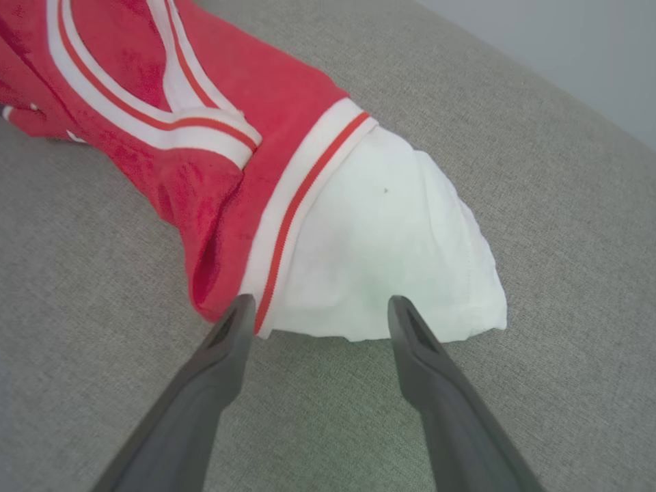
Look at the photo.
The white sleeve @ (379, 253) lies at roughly 0.132 meters from the camera.
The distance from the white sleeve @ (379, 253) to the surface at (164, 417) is 0.091 meters.
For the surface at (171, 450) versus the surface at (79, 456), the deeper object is the surface at (79, 456).
